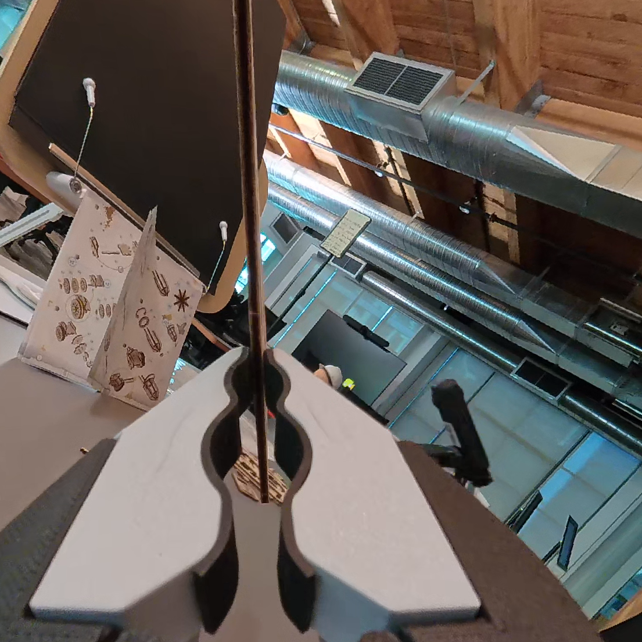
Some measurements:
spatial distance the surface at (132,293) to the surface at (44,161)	13.0 cm
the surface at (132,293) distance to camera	44.7 cm
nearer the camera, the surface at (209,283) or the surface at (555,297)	the surface at (209,283)
